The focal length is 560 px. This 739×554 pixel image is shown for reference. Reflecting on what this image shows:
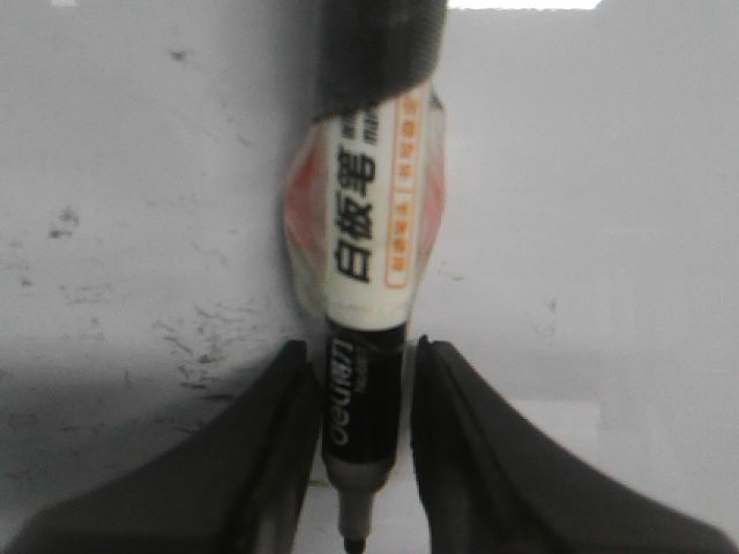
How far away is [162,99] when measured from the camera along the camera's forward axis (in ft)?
0.341

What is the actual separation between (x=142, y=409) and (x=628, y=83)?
0.403ft

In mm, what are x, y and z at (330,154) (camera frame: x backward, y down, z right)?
(-94, -16, -7)

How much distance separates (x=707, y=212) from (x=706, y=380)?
0.042m

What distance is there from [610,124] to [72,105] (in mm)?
101

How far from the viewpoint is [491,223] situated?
11.6cm

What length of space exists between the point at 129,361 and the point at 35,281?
2.5 centimetres

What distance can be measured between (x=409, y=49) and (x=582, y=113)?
0.134ft

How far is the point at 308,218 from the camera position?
10.2 cm

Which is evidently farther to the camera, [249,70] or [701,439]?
[701,439]

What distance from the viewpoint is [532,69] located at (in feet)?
0.345

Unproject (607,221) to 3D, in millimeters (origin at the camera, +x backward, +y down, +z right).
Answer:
(-117, -6, 49)

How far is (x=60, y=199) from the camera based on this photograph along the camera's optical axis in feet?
0.362

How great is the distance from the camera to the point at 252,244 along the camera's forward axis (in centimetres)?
11.5

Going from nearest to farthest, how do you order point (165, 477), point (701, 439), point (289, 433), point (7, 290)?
1. point (165, 477)
2. point (289, 433)
3. point (7, 290)
4. point (701, 439)

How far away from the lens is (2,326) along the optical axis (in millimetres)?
120

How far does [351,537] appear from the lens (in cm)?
12.3

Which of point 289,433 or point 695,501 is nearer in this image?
point 289,433

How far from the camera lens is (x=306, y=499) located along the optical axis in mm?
141

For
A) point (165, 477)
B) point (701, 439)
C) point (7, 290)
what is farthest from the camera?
point (701, 439)

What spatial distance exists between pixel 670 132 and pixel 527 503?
0.080 m

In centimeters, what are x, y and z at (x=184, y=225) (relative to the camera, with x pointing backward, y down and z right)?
(-11.3, -0.5, -3.7)

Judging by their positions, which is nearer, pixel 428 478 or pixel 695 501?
pixel 428 478
